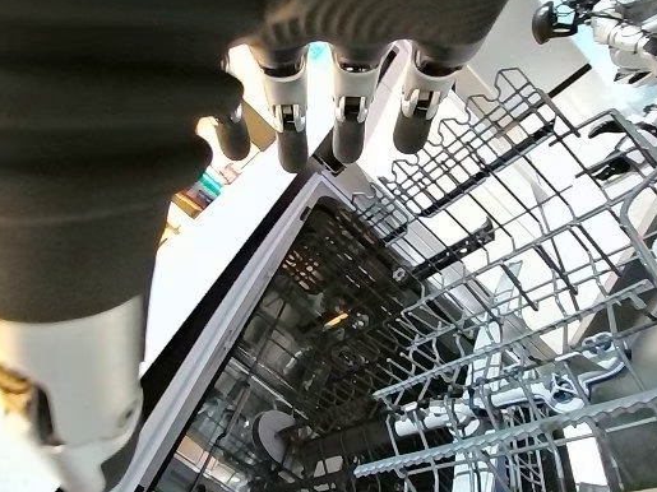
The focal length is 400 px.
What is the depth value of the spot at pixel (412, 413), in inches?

15 in

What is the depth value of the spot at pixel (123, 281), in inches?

2 in

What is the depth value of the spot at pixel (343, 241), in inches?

24 in

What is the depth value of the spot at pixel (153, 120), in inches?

2 in

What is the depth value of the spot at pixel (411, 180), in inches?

22 in

